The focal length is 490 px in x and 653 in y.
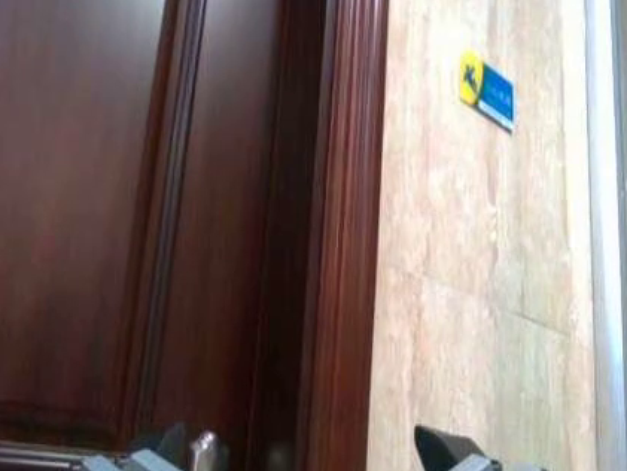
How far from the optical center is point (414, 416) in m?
0.560

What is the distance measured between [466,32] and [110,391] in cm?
59.9

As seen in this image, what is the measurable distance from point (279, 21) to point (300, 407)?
1.244 feet

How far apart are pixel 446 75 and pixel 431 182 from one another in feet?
0.416

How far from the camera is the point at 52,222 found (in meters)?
0.456

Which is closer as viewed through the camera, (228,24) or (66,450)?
(66,450)

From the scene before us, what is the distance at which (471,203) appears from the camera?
2.218ft

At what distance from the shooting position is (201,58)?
57.7cm

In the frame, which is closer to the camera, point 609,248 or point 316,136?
point 316,136

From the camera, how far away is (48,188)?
1.503 feet

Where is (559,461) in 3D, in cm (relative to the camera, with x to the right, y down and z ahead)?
(35.7, 24.6, 71.2)

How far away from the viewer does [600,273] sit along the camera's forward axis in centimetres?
83.3

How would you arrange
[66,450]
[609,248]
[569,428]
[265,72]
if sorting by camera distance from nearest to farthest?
[66,450] < [265,72] < [569,428] < [609,248]

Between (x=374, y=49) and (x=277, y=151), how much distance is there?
14.4 cm

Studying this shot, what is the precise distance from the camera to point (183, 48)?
56.6 centimetres

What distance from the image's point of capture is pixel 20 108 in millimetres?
454

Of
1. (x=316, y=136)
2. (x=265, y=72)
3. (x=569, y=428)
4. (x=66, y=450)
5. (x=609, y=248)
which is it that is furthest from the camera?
(x=609, y=248)

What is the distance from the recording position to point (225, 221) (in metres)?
0.563

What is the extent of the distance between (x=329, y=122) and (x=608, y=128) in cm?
60.3

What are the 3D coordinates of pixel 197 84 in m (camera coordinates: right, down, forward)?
(-0.135, -0.134, 0.570)

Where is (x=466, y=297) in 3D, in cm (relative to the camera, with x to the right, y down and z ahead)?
(20.1, 6.0, 64.3)

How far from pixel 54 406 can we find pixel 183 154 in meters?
0.241

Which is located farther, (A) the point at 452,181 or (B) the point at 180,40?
(A) the point at 452,181
